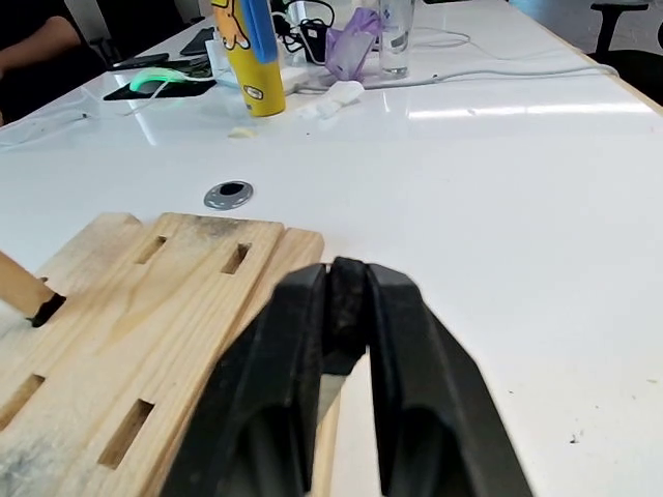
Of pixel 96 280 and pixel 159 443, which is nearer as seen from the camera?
pixel 159 443

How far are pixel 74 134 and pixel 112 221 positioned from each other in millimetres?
350

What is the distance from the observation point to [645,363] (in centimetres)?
19.2

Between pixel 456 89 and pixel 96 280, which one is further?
pixel 456 89

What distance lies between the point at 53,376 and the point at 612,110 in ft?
2.138

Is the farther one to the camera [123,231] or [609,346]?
[123,231]

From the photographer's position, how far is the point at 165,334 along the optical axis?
21.2cm

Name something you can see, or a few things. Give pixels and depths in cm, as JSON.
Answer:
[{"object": "board", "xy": [124, 343], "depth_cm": 21.0}]

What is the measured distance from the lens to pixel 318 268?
0.291ft

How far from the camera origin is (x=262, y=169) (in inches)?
15.48

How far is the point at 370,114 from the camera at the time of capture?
47.4 cm

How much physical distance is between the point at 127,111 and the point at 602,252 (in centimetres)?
72.5

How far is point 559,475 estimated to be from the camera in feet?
0.523

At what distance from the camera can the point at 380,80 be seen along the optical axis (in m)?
0.557

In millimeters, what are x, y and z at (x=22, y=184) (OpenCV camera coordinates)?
(-426, -106, 420)

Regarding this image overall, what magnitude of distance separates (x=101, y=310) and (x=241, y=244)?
0.366 ft

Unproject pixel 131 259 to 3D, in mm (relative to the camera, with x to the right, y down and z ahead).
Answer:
(-174, -3, 266)

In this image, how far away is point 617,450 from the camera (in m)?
0.163
